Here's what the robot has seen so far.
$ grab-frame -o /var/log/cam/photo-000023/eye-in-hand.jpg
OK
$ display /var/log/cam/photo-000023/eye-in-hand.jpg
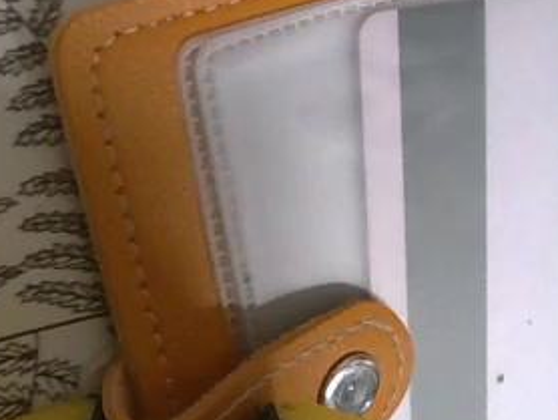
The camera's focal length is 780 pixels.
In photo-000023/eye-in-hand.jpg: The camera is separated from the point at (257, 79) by 89 millimetres.
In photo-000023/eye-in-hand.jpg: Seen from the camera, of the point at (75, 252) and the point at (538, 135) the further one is the point at (538, 135).
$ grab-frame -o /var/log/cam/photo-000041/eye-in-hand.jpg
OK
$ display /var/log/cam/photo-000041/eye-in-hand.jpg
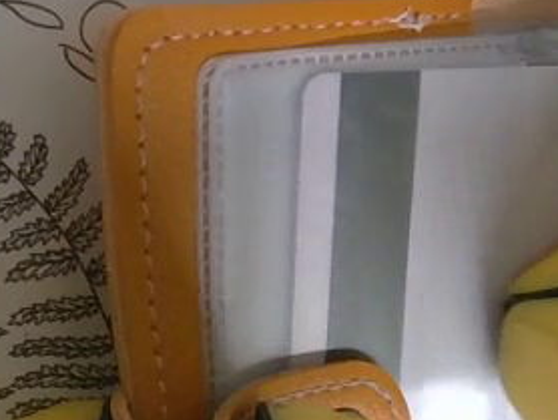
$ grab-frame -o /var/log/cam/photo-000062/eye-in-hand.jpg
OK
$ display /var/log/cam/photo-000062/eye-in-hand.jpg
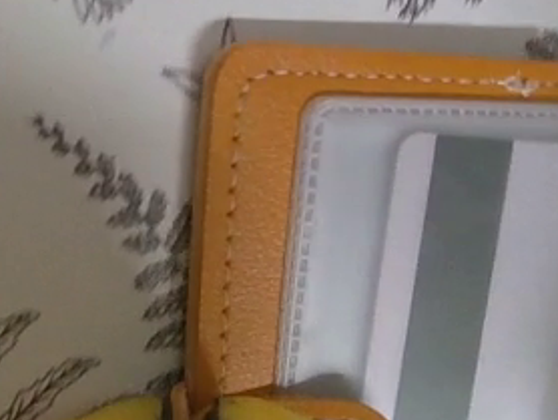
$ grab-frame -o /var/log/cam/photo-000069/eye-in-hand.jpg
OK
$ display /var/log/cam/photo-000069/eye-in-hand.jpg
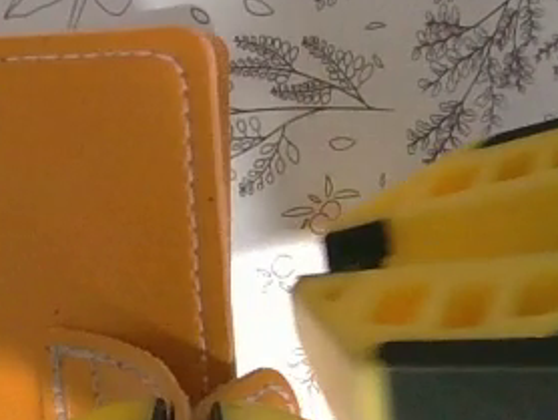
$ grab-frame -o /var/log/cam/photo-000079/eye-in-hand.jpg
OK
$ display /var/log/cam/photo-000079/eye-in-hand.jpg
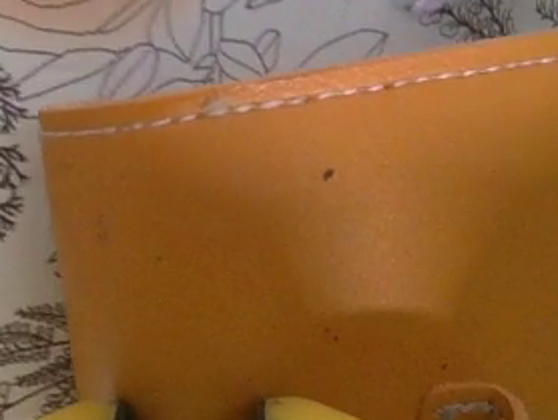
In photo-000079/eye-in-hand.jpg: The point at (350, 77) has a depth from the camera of 87 millimetres.
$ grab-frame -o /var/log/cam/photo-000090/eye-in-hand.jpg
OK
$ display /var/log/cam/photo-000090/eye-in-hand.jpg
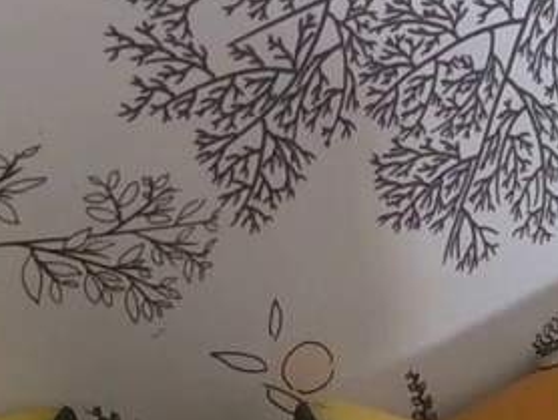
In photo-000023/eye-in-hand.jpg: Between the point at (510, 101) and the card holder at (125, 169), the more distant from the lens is the point at (510, 101).
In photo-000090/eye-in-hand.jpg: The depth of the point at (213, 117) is 92 millimetres.
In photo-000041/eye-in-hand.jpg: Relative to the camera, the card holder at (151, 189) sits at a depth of 88 millimetres.
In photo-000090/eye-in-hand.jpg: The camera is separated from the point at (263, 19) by 92 millimetres.
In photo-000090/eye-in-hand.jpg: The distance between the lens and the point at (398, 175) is 104 millimetres.
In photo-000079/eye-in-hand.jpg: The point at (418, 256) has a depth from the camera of 94 millimetres.
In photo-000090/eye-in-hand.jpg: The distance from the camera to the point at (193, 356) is 97 millimetres.
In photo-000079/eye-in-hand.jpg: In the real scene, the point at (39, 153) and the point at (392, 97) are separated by 44 millimetres, point to point.
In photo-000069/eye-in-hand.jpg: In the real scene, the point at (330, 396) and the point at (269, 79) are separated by 68 millimetres, point to point.
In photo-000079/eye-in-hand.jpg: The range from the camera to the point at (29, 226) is 98 millimetres.
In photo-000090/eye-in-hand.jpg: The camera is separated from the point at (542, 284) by 117 millimetres.
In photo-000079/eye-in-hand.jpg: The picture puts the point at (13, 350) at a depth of 100 millimetres.
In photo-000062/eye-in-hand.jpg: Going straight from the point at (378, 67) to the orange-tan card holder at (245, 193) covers 23 millimetres.
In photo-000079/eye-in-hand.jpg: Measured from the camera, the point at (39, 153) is 97 millimetres away.
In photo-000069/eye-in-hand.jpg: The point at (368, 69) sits 179 millimetres from the camera.
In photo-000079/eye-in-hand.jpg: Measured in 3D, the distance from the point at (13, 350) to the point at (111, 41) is 42 millimetres.
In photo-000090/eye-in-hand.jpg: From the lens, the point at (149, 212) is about 91 millimetres away.
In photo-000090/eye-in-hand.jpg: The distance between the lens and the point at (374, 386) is 109 millimetres.
